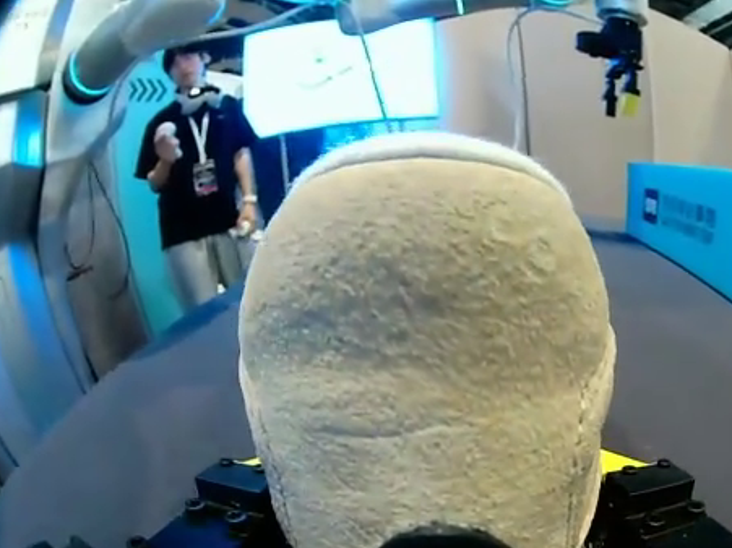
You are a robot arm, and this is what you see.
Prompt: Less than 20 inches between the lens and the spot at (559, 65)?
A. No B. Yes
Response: A

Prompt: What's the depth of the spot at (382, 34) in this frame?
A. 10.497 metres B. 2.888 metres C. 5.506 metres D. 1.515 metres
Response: D

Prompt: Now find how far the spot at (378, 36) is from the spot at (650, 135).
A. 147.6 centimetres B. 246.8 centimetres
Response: A

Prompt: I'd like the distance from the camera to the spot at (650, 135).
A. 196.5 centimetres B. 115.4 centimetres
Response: B

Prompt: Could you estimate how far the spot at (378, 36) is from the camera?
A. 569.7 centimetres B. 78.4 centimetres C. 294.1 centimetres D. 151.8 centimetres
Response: D

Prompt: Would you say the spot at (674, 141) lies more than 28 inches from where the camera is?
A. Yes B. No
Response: A

